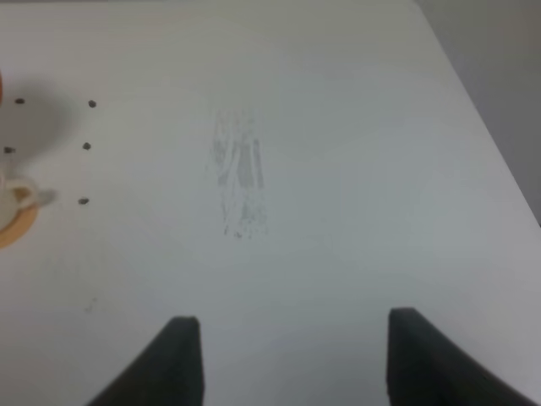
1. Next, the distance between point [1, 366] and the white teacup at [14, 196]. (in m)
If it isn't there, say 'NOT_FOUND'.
0.144
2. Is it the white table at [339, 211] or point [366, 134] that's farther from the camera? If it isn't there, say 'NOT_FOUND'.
point [366, 134]
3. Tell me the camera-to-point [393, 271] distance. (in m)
0.421
